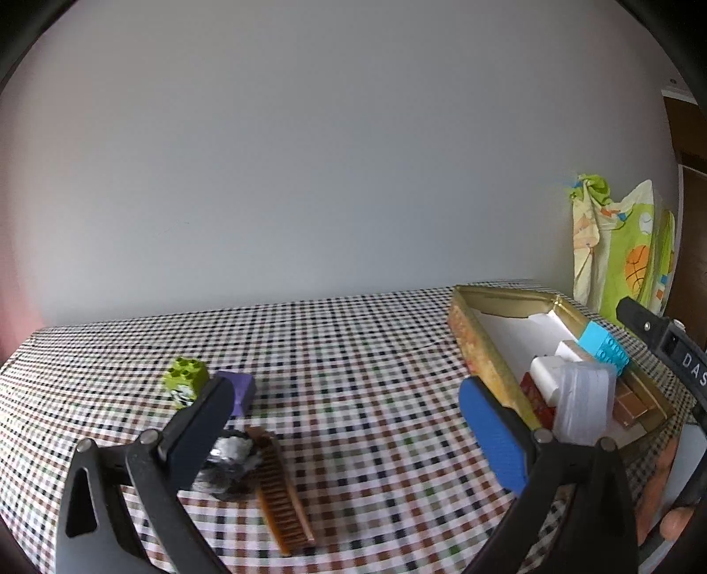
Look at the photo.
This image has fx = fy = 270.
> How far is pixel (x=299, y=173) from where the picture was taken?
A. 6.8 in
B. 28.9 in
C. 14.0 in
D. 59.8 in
C. 14.0 in
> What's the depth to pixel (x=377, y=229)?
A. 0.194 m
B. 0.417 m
B. 0.417 m
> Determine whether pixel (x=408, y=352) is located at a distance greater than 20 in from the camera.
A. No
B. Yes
A. No
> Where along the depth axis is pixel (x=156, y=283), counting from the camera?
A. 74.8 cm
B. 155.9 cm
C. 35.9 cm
C. 35.9 cm
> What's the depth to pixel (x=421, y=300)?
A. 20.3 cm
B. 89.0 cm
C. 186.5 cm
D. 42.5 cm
D. 42.5 cm
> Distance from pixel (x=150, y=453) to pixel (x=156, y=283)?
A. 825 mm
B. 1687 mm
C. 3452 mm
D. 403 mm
D. 403 mm
